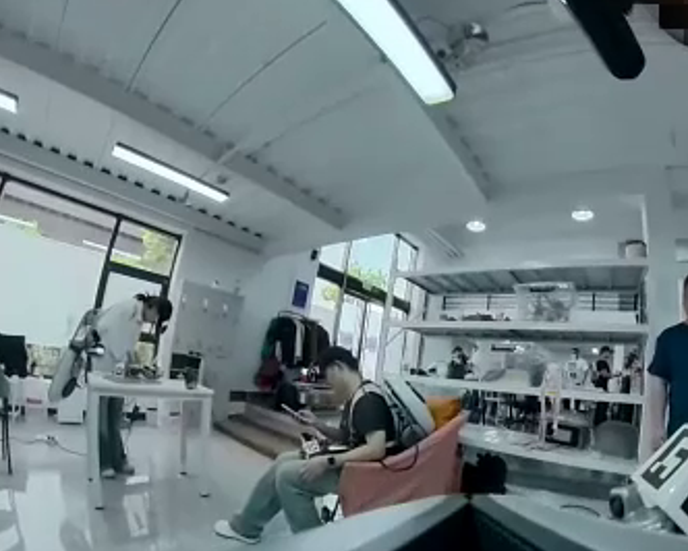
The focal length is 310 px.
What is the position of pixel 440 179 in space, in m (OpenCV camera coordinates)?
(0.862, -0.945, 2.916)

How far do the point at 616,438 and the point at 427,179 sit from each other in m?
2.726

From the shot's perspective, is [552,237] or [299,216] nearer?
[299,216]

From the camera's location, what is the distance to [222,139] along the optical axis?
307.4cm

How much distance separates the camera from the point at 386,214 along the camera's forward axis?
144.48 inches

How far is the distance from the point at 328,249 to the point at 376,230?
308.4 cm

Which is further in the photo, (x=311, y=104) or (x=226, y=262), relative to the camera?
(x=226, y=262)

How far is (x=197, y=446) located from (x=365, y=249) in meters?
5.367

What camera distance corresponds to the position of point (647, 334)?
46.96 inches

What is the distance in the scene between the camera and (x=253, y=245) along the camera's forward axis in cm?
539.8

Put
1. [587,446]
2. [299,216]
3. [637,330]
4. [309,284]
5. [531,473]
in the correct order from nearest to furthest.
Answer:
[637,330], [587,446], [531,473], [299,216], [309,284]

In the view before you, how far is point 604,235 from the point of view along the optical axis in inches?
190.64

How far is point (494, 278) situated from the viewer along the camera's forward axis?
87.46 inches

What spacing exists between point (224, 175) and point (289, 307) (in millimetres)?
2714

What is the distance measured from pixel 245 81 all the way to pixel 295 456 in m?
2.508

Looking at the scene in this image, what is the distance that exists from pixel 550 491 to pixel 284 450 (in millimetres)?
2552

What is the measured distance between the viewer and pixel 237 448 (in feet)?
10.844

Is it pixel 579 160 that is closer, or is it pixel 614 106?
pixel 614 106

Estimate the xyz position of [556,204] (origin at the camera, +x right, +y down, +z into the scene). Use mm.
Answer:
(1731, -697, 2272)

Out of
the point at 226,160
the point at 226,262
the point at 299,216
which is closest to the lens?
the point at 226,160

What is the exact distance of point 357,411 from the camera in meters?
1.499

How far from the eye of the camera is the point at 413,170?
9.621 ft

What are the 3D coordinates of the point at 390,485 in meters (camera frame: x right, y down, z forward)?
(0.163, 1.009, 1.313)
